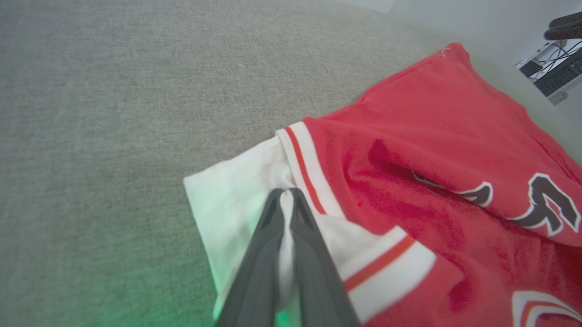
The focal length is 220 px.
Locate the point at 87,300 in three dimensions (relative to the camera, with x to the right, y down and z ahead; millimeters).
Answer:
(-68, 49, 69)

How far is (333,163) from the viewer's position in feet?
0.37

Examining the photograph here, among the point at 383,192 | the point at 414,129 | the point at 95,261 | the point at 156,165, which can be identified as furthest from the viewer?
the point at 414,129

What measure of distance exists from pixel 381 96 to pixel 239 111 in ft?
0.35

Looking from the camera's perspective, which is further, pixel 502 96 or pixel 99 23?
pixel 502 96

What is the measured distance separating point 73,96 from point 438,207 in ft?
0.65

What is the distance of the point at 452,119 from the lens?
180mm

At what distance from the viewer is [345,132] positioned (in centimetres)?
11.6

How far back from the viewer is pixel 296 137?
113 mm

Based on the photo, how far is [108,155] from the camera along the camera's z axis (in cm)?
9.3

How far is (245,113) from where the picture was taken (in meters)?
0.12

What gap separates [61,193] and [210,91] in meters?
0.08

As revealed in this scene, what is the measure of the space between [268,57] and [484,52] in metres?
0.39

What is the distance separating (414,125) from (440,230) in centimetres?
7.3

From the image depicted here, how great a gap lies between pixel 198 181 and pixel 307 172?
1.95 inches

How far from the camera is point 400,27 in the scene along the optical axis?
0.26 meters

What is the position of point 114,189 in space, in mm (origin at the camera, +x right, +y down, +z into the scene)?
(-71, 14, 87)

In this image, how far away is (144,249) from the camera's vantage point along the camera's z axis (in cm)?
8.1

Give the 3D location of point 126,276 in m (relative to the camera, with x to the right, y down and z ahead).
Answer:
(-0.058, 0.043, 0.075)

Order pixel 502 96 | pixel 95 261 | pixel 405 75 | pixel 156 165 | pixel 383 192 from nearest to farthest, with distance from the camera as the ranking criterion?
pixel 95 261, pixel 156 165, pixel 383 192, pixel 405 75, pixel 502 96

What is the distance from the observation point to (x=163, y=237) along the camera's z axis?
0.08m

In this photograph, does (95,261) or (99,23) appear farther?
(99,23)

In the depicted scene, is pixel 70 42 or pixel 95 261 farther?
pixel 70 42
